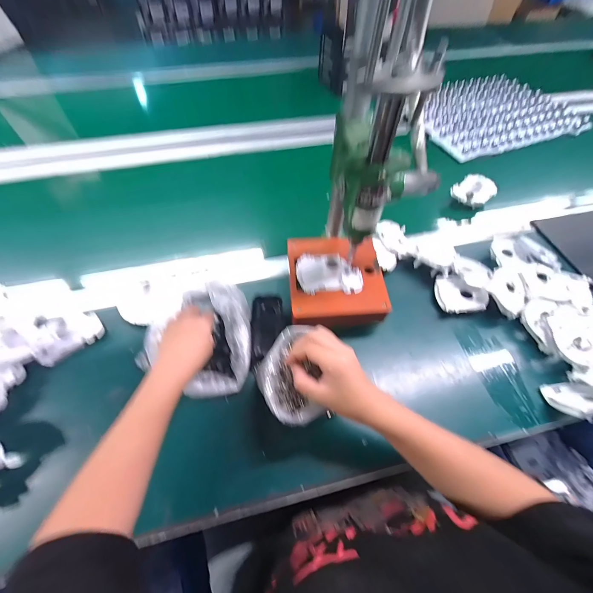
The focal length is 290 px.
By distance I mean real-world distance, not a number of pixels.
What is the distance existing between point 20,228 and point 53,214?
5.96 inches

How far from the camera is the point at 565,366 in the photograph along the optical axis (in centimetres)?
43.3

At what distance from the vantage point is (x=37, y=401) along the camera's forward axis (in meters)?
0.414

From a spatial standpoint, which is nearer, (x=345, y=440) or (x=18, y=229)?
(x=345, y=440)

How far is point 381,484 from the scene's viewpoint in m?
0.413

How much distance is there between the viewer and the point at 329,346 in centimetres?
31.9

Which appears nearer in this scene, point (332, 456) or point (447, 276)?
point (332, 456)

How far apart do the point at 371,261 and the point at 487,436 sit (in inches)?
11.78

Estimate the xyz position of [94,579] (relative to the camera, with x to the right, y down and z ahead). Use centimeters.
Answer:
(-16.2, 22.6, 23.0)

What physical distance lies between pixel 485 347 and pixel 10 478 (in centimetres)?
71.2

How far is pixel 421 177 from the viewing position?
1.178ft

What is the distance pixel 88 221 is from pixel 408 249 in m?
1.751

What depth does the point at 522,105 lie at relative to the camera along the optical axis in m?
0.854

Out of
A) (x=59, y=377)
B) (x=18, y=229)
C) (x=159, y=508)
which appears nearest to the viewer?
(x=159, y=508)

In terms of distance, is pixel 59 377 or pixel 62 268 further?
pixel 62 268

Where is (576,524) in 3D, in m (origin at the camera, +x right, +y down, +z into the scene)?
(0.255, 0.207, 0.261)

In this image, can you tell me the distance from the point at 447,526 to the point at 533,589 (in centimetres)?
6.0

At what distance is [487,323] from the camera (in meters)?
0.486

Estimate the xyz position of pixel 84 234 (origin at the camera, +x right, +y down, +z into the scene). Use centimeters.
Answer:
(-117.6, -34.6, 159.1)

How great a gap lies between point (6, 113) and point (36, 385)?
1.308m

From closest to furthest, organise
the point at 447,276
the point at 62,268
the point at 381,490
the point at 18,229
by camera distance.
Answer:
the point at 381,490, the point at 447,276, the point at 18,229, the point at 62,268

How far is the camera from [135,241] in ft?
5.644

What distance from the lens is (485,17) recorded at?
1.731 metres
